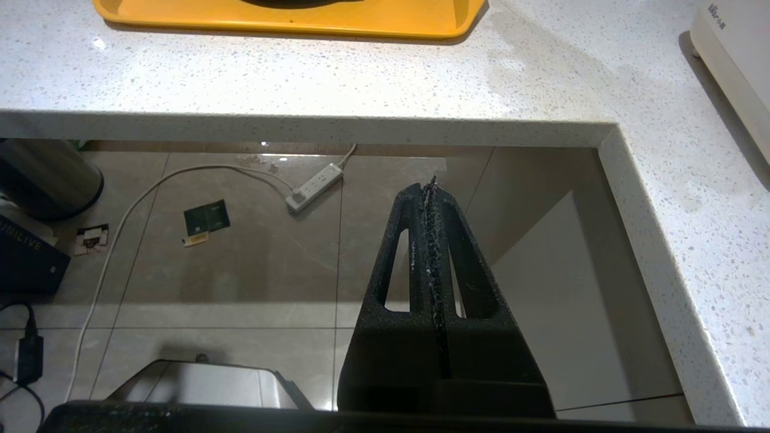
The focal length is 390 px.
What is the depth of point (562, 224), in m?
0.505
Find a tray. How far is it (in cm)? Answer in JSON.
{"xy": [399, 18], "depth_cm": 41.7}
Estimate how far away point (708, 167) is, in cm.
34.5
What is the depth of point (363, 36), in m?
0.401
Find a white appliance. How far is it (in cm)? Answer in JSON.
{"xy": [731, 24], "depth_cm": 36.0}
